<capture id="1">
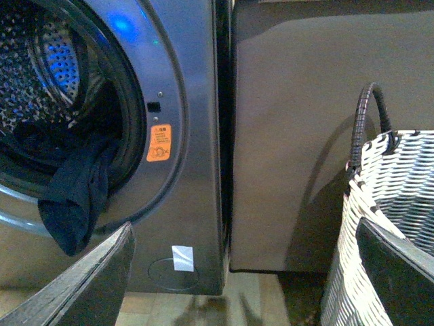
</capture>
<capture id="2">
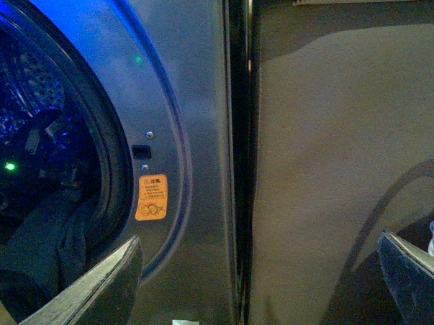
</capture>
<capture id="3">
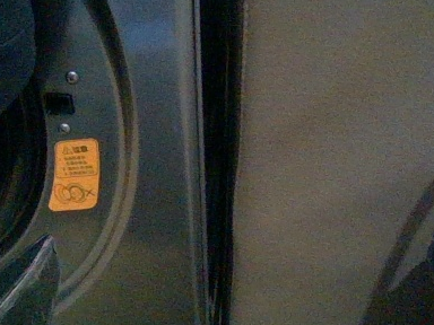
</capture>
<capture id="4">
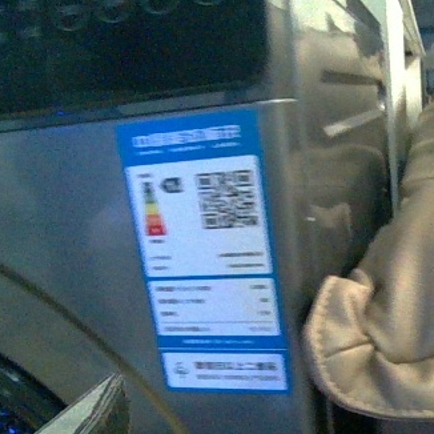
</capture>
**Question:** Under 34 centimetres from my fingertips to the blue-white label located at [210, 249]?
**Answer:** Yes

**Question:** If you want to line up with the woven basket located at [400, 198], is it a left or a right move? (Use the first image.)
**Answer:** Right

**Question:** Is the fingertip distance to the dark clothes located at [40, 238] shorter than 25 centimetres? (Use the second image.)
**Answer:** No

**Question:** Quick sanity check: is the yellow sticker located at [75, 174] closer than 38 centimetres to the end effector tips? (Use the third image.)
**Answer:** Yes

